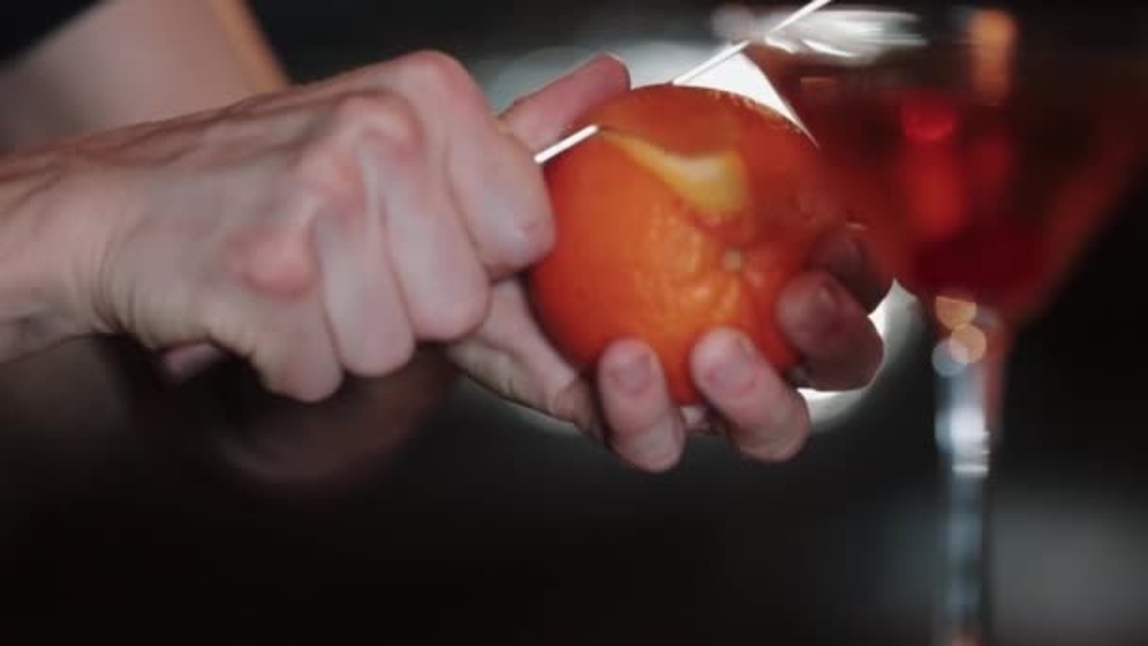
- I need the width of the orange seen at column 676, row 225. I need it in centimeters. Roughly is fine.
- 7 cm
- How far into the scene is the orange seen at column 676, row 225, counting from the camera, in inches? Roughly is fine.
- 26 in
